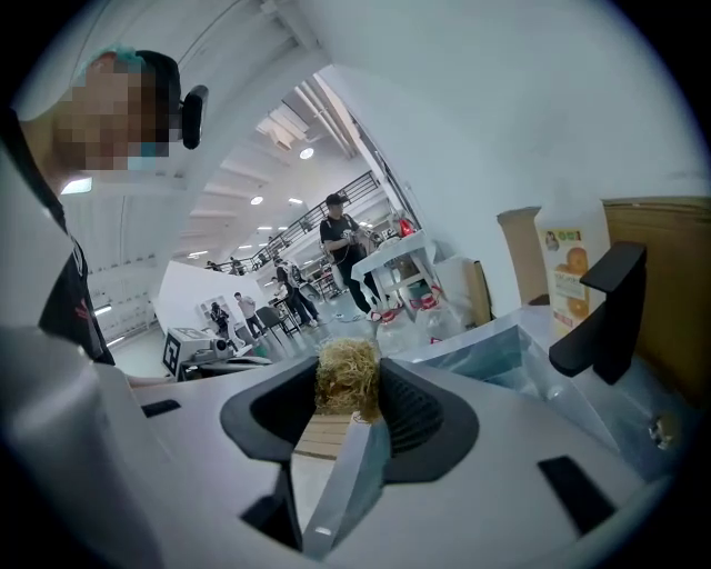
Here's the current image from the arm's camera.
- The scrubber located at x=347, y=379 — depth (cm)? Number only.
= 9.5
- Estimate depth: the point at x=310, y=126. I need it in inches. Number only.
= 151.9
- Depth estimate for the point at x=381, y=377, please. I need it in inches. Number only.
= 3.8
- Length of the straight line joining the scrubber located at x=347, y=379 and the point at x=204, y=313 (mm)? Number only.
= 5928
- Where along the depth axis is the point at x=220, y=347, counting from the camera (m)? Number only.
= 0.221
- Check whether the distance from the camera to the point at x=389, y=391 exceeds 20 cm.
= no
